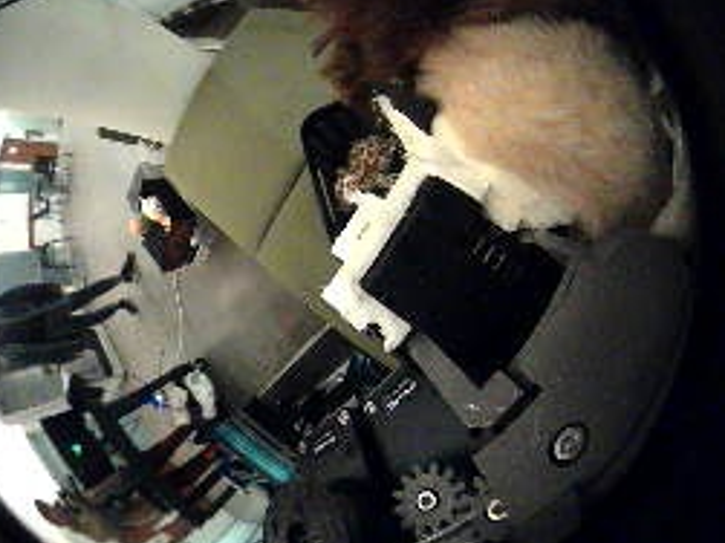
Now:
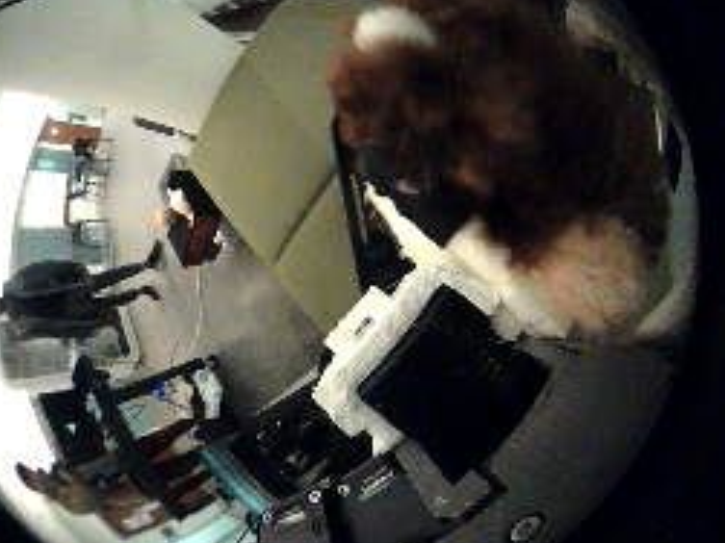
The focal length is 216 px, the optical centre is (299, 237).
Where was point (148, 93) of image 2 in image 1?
[124, 102]
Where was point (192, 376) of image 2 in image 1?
[183, 381]
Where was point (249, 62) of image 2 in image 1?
[219, 66]
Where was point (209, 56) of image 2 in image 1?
[180, 65]
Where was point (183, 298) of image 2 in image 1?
[161, 308]
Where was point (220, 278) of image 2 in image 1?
[199, 281]
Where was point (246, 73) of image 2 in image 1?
[217, 77]
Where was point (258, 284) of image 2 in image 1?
[236, 283]
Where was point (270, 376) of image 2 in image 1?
[259, 368]
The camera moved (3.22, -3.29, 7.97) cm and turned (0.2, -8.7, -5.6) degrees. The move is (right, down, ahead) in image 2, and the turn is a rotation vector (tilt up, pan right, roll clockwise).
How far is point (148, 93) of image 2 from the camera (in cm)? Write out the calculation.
In image 1: (124, 102)
Lens distortion: too large to triangulate
Depth by eye ≈ 69.2 cm
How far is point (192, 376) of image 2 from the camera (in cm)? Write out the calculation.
In image 1: (183, 381)
Lens distortion: too large to triangulate
Depth by eye ≈ 118.6 cm
